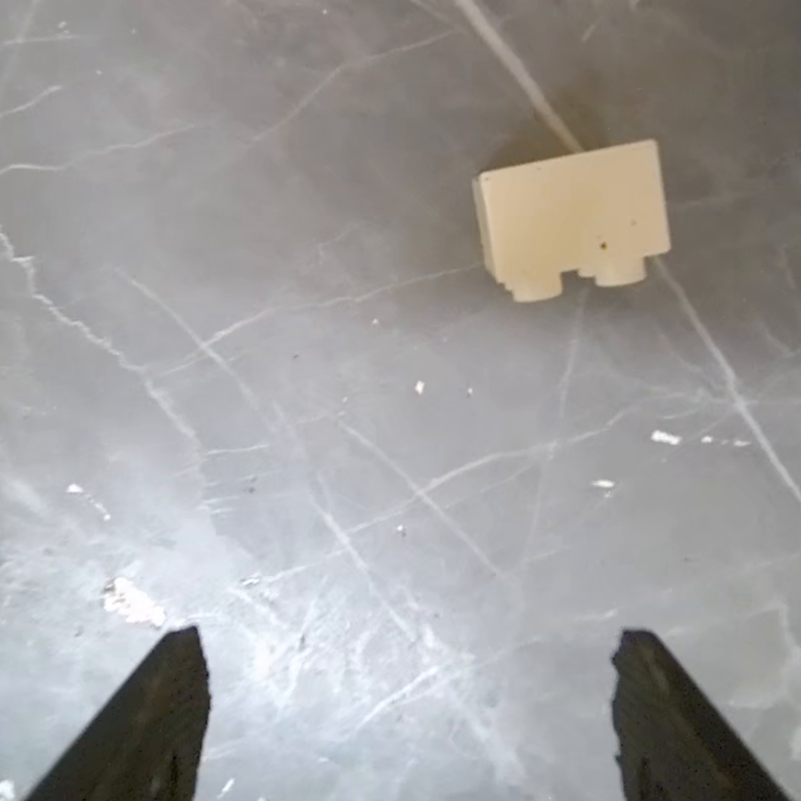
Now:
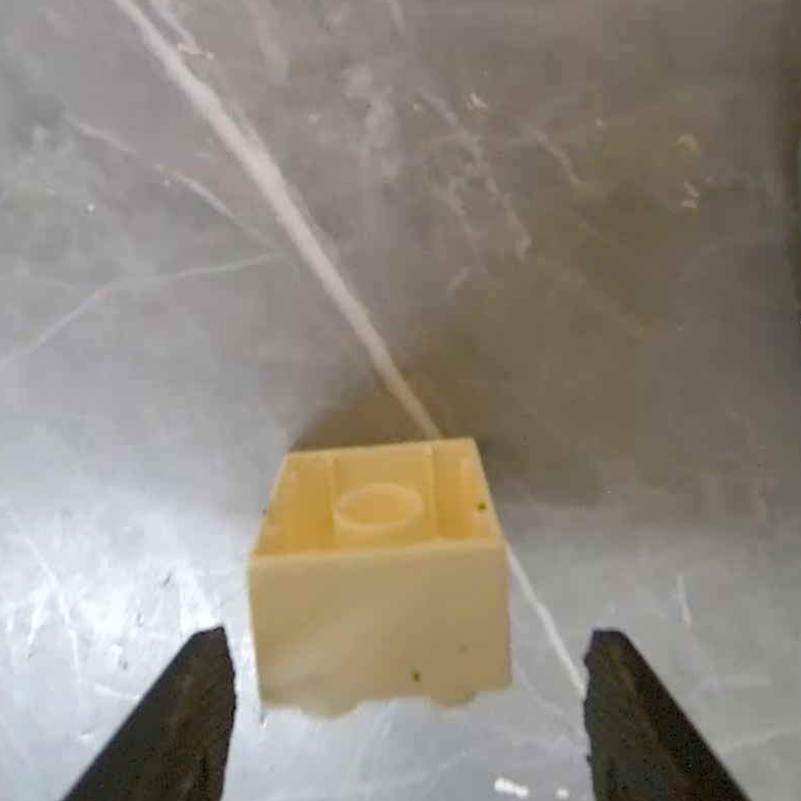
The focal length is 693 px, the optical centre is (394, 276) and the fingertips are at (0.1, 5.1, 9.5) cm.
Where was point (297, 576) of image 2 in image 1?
[513, 180]
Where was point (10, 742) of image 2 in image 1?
[283, 426]
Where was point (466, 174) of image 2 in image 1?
out of view
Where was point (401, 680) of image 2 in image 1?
[592, 250]
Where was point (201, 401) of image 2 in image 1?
[408, 145]
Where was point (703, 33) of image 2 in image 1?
out of view
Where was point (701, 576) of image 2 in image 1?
[798, 246]
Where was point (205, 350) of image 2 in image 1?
[409, 106]
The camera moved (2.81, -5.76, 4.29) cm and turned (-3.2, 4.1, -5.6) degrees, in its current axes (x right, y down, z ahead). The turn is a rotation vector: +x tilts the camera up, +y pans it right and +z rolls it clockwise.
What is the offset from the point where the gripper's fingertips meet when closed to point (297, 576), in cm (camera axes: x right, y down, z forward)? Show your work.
Same point in image 1: (513, 180)
Lens distortion: small
Corrected for the turn = (513, 180) rotated by (3.2, -4.1, 5.6) degrees = (474, 151)
Disparity in y = 151 - 576 = -425 px
Pixels from centre = 151 - 276 = -125 px
Depth = (focal length * move down - pixels from centre * move ahead) / disparity = (693 * (-5.76) - (-125) * 4.29) / (-425) = (-3991.68 - (-536.25)) / (-425) = -3455.43 / (-425) = 8.1 cm
Right of the camera ~ -1.1 cm
Down from the camera ~ 3.3 cm
From the fingertips = (right, down, depth) - fingertips = (-1.1, 3.3, 8.1) - (0.1, 5.1, 9.5) = (-1.2, -1.8, -1.4) cm
Between the fingers? no
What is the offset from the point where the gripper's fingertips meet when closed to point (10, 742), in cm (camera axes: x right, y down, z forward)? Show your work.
Same point in image 1: (283, 426)
Lens distortion: small
Corrected for the turn = (283, 426) rotated by (3.2, -4.1, 5.6) degrees = (221, 374)
Disparity in y = 374 - 742 = -368 px
Pixels from centre = 374 - 276 = 98 px
Depth = (focal length * move down - pixels from centre * move ahead) / disparity = (693 * (-5.76) - 98 * 4.29) / (-368) = (-3991.68 - 420.42) / (-368) = -4412.1 / (-368) = 12.0 cm
Right of the camera ~ -6.7 cm
Down from the camera ~ 7.5 cm
From the fingertips = (right, down, depth) - fingertips = (-6.7, 7.5, 12.0) - (0.1, 5.1, 9.5) = (-6.8, 2.4, 2.5) cm
Between the fingers? no
